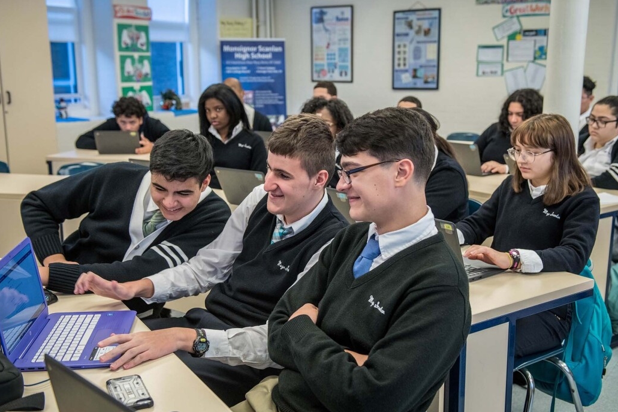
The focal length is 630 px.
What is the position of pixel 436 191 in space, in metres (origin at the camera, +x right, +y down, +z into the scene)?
(0.60, -0.07, 2.95)

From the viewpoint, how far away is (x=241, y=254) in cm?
212

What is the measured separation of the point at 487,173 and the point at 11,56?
4263mm

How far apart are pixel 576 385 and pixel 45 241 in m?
2.07

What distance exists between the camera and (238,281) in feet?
6.72

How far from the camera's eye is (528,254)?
2195mm

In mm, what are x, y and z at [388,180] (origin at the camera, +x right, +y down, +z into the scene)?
(181, -59, 1434)

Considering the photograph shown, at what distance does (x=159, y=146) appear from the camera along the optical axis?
2.19 metres

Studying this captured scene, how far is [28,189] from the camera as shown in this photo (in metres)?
3.75

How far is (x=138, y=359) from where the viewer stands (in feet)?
5.07

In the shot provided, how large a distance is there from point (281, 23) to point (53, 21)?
3105 millimetres

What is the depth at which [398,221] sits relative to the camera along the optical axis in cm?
145

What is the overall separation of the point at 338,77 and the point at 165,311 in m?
6.11

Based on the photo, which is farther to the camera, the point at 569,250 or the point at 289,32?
the point at 289,32

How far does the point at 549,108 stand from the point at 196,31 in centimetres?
567

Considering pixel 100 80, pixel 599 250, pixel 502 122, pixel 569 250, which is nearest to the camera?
pixel 569 250

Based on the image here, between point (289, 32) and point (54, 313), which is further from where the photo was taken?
point (289, 32)

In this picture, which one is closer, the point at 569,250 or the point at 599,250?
the point at 569,250

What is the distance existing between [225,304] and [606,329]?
136 centimetres

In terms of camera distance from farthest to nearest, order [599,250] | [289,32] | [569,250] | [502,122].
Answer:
[289,32], [502,122], [599,250], [569,250]

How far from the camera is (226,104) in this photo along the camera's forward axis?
4.20 metres

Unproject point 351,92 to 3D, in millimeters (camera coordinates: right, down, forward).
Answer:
(558, -1494, 8224)

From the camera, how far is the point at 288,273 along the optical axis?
192 cm
